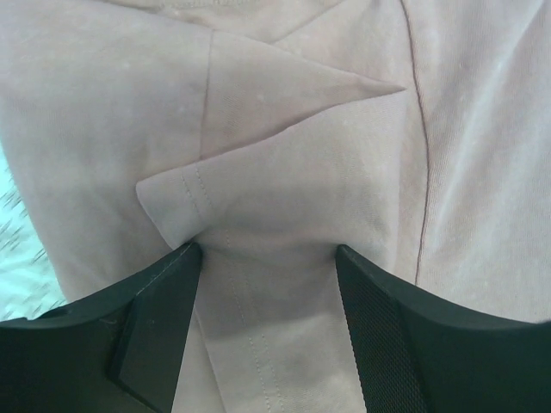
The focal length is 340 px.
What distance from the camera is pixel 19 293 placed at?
0.150 m

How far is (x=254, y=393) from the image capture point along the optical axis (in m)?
0.160

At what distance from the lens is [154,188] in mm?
140

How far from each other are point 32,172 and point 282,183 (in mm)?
104

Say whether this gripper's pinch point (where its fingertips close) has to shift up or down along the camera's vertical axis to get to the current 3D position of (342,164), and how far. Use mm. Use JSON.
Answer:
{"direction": "up", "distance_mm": 37}

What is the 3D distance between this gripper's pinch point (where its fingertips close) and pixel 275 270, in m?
0.010

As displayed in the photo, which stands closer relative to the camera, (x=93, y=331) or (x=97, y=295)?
(x=93, y=331)

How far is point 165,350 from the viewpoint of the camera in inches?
4.08

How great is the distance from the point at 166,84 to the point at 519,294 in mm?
192

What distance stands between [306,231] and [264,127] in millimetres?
47

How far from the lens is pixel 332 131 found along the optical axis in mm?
141

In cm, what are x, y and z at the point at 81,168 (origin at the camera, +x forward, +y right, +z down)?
(13.7, -7.7, -1.7)

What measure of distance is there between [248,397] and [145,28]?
0.553 feet

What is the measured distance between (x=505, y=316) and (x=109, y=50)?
220 millimetres

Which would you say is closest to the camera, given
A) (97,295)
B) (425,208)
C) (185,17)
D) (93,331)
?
(93,331)

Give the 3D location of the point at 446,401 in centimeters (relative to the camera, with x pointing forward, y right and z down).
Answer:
(6.1, 3.3, 3.5)

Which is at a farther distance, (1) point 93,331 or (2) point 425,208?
(2) point 425,208

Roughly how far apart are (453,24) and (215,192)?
0.397 ft

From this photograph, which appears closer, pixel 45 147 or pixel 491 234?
pixel 45 147

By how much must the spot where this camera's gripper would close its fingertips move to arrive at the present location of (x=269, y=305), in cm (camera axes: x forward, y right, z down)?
(0.6, 0.2, 2.6)

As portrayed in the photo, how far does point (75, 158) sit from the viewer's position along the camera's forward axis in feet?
0.448

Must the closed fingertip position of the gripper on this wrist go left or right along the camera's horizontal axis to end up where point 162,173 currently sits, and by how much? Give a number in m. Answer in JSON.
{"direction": "left", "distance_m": 0.043}

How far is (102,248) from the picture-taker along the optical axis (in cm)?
14.6

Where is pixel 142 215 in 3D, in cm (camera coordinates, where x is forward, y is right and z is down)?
(14.4, -5.4, 0.3)

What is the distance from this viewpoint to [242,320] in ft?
0.512

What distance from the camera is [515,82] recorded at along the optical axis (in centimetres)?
14.6

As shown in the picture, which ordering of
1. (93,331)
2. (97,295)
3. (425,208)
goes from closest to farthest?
1. (93,331)
2. (97,295)
3. (425,208)
